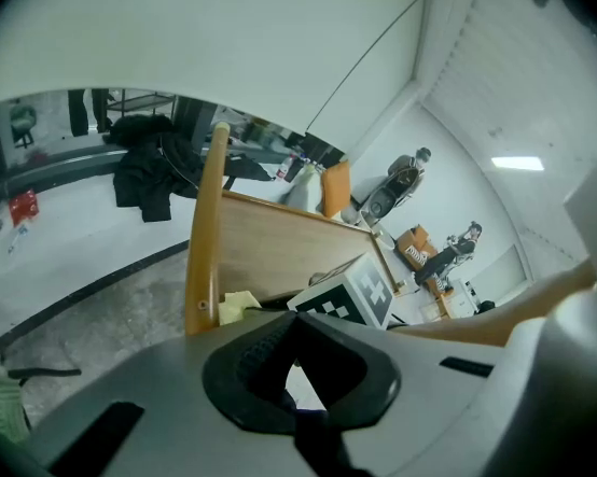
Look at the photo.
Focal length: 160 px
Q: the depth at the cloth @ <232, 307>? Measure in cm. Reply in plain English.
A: The cloth @ <232, 307> sits about 22.6 cm away.
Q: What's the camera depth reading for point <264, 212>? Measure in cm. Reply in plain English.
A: Somewhere near 38.3 cm.
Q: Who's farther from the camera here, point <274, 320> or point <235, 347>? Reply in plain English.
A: Point <274, 320> is deeper.
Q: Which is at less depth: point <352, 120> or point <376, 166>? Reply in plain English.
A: Point <352, 120> is nearer the lens.
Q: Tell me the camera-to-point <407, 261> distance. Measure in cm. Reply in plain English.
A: About 310.1 cm.
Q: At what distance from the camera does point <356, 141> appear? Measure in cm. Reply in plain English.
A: Approximately 233.6 cm.
